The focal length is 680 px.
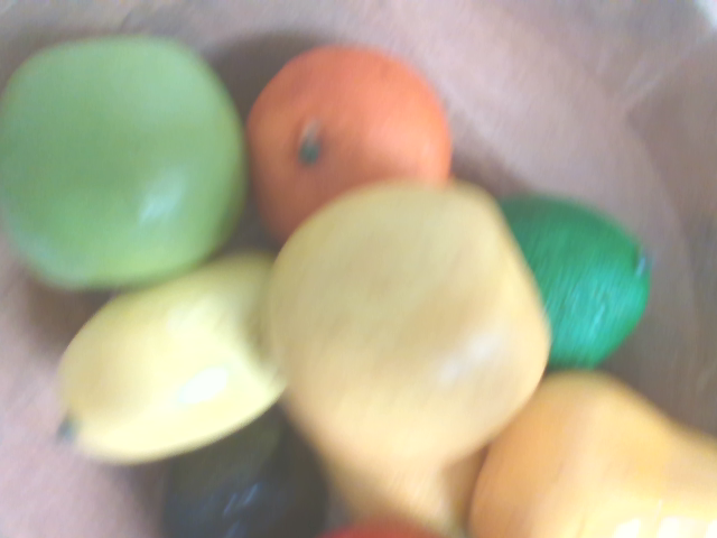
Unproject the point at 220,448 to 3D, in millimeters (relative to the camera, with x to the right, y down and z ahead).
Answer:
(-46, 61, 224)

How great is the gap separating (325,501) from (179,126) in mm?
134

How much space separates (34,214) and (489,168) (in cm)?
16.3

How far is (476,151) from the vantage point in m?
0.268

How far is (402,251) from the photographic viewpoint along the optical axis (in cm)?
17.4

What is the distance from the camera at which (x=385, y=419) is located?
0.564 feet

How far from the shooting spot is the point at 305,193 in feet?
0.737

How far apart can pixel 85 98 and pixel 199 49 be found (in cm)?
6.8

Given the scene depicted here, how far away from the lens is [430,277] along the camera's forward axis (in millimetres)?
172

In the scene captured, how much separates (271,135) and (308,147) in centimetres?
1.4

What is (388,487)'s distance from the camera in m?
0.204

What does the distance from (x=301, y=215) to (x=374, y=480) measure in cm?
8.8

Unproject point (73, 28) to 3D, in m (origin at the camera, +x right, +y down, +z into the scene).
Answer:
(-0.102, -0.083, 0.244)

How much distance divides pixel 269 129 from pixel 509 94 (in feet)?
0.313

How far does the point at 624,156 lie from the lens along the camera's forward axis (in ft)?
0.844

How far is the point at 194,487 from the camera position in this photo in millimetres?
223

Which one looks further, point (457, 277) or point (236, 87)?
point (236, 87)

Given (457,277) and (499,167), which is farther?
(499,167)

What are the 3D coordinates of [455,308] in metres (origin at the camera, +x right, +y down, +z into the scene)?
(0.024, 0.012, 0.170)

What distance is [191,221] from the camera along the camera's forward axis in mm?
207
